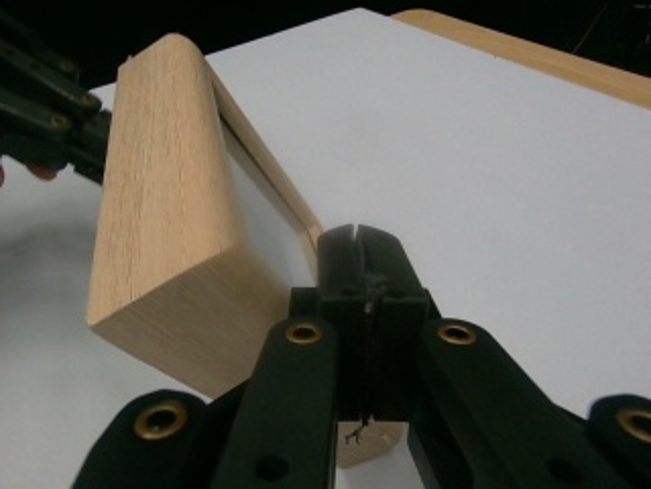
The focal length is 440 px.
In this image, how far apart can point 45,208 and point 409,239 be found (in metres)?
0.234

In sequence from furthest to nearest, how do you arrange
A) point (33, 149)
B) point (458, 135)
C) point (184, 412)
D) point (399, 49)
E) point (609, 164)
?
1. point (399, 49)
2. point (458, 135)
3. point (609, 164)
4. point (33, 149)
5. point (184, 412)

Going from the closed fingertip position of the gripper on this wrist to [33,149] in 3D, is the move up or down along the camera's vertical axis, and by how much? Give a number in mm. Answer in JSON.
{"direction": "up", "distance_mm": 40}

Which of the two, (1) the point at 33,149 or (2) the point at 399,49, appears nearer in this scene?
(1) the point at 33,149

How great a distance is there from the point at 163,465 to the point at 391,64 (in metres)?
0.418

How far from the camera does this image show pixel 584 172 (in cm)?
28.0

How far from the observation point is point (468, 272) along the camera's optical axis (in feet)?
0.743

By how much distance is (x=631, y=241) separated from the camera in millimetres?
236

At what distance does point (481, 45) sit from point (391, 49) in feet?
0.359

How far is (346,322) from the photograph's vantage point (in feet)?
0.252

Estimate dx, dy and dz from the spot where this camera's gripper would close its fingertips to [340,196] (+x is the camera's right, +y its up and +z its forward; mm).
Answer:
(4, 36, 163)

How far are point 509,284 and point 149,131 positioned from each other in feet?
0.598

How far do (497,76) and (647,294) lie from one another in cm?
23.8

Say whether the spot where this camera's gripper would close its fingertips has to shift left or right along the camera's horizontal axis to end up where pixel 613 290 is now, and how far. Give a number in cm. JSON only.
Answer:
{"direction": "right", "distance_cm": 13.2}

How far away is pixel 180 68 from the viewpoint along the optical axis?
0.132 metres

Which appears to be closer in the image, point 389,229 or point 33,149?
point 33,149

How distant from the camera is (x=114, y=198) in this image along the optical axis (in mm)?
92

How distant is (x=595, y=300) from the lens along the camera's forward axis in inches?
8.29

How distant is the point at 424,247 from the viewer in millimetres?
240

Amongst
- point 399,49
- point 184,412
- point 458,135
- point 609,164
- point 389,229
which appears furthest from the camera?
point 399,49

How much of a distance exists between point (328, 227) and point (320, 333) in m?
0.187

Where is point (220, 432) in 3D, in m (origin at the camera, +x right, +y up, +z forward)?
(-0.015, -0.026, 0.061)

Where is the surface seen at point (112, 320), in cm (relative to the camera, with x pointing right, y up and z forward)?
(-3.6, -1.3, 7.3)

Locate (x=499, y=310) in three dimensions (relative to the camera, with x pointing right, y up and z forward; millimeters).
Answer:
(81, -31, 209)

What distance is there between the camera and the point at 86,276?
239 millimetres

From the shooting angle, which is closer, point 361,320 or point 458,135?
point 361,320

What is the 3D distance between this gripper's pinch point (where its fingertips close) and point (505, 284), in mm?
137
